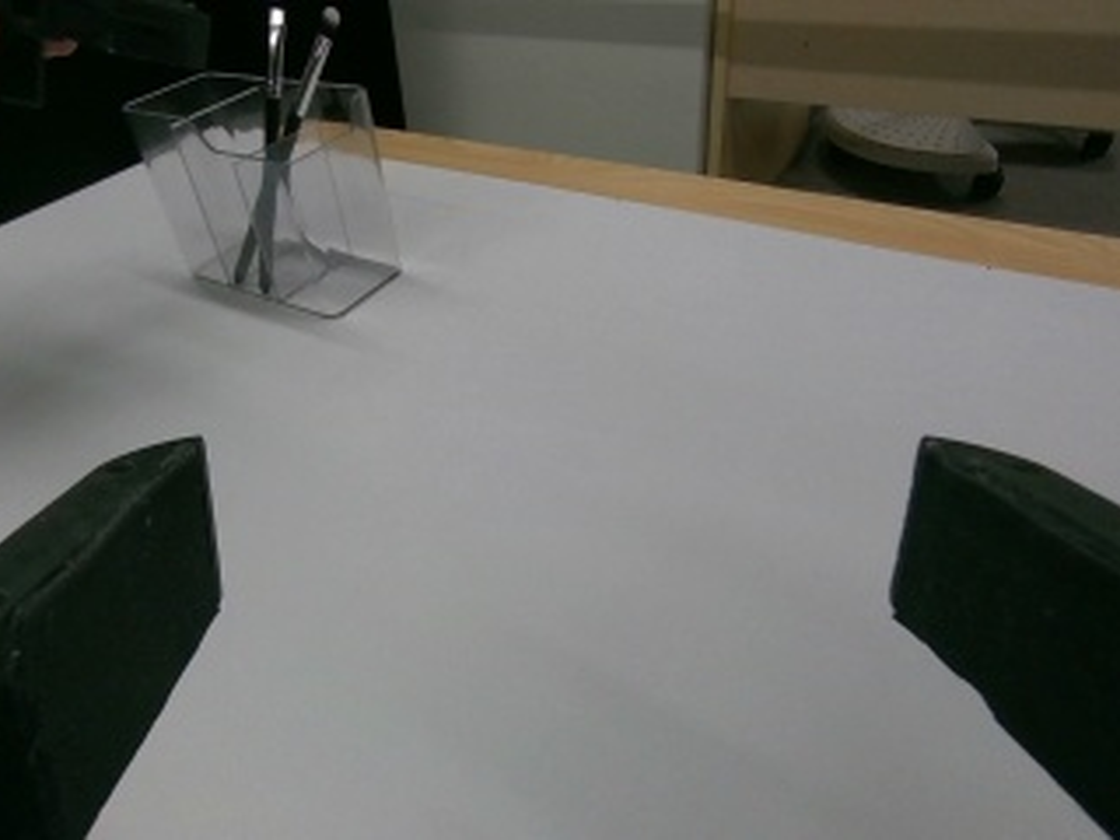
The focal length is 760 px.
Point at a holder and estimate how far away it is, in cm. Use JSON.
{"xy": [278, 204], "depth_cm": 36.5}
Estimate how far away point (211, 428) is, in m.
0.339
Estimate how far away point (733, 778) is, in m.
0.197
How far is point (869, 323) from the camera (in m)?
0.342
